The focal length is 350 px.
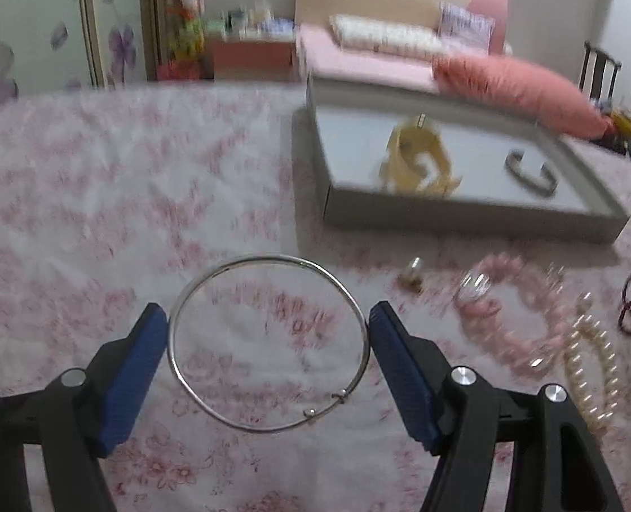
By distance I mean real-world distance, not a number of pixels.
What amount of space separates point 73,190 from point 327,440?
0.794 feet

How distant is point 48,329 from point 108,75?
5.112 ft

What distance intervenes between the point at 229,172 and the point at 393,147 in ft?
0.419

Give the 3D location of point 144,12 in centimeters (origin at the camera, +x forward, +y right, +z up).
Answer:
(142.1, -93.4, 137.1)

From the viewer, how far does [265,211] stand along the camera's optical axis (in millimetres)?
227

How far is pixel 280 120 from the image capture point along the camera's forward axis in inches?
12.47

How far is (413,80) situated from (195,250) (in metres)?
1.449

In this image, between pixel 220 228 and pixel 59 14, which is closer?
pixel 220 228

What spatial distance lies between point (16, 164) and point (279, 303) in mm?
282

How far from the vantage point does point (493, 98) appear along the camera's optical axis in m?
1.013

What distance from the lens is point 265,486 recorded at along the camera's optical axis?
11.8 cm

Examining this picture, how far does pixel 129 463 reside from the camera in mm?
111

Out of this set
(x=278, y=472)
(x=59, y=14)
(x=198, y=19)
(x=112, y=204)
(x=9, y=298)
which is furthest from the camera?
(x=198, y=19)

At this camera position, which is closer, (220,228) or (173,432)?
(173,432)

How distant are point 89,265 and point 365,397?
168mm

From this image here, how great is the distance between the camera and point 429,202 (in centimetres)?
20.8

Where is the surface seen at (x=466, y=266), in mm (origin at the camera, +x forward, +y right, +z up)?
(217, 101, -9)

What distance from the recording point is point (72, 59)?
913mm

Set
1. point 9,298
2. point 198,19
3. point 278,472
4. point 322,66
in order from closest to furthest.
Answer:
point 278,472 < point 9,298 < point 322,66 < point 198,19

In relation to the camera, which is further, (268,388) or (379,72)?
(379,72)

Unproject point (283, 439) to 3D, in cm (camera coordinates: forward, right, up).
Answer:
(13.4, -1.1, -7.9)

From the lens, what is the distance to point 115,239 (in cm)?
19.0

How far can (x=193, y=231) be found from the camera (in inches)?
8.07
